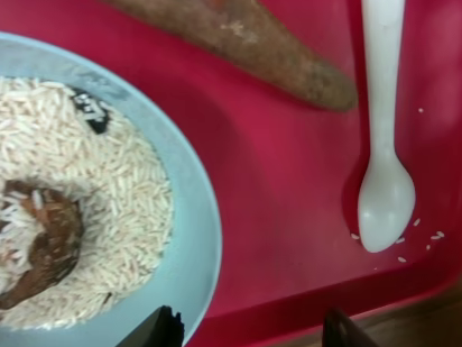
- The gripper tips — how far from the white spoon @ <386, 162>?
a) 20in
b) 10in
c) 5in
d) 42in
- c)
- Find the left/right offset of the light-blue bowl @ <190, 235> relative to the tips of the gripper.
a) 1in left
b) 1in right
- a)
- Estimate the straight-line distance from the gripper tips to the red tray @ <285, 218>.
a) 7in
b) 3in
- b)
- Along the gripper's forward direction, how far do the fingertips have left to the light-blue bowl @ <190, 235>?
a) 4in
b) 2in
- b)
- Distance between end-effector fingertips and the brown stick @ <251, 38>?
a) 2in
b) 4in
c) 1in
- b)
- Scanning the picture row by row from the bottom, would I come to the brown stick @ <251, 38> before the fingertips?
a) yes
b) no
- b)
